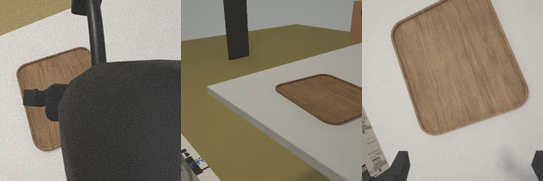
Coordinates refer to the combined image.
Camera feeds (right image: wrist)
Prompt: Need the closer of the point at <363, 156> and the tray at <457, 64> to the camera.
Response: The tray at <457, 64>.

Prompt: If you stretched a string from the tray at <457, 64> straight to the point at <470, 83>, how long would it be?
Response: 5.4 centimeters.

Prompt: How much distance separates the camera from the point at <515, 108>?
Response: 33.9 centimeters.

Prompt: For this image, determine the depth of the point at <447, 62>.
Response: 38.2 centimeters.

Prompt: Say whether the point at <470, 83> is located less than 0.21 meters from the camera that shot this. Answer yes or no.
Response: No.

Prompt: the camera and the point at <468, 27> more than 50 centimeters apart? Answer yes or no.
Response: No.

